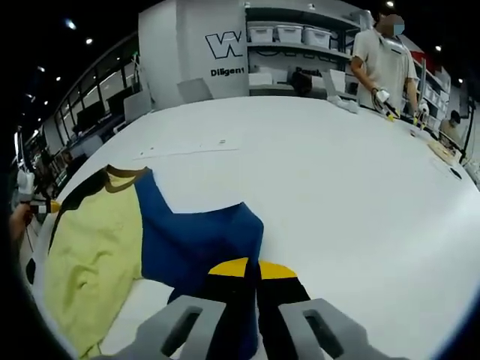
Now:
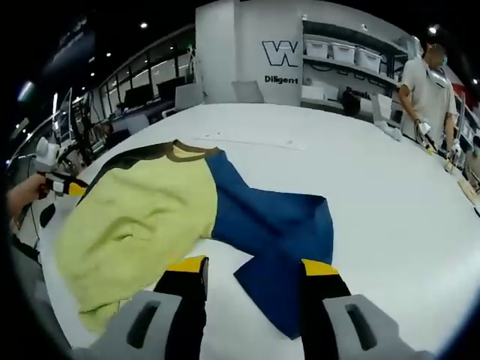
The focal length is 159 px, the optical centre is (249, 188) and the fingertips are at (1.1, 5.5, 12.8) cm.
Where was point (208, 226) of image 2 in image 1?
[138, 266]
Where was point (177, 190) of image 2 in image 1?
[111, 228]
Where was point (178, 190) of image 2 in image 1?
[112, 228]
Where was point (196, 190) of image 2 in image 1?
[126, 225]
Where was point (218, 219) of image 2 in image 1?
[144, 256]
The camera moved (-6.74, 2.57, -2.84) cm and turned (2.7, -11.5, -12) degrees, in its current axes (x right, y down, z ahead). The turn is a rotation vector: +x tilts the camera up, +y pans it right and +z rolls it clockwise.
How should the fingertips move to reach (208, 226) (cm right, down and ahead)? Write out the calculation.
Same point in image 1: (138, 266)
Lens distortion: too large to triangulate
Depth by eye ~ 17.8 cm
Right of the camera ~ -4.7 cm
Down from the camera ~ 4.5 cm
From the fingertips = (right, down, depth) - fingertips = (-4.7, 4.5, 17.8) - (1.1, 5.5, 12.8) = (-5.8, -1.0, 5.0) cm
Between the fingers? no
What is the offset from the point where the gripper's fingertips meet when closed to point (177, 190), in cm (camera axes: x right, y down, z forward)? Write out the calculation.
Same point in image 1: (111, 228)
Lens distortion: too large to triangulate
Depth by eye ~ 23.4 cm
Right of the camera ~ -11.4 cm
Down from the camera ~ 0.3 cm
From the fingertips = (right, down, depth) - fingertips = (-11.4, 0.3, 23.4) - (1.1, 5.5, 12.8) = (-12.5, -5.2, 10.6) cm
Between the fingers? no
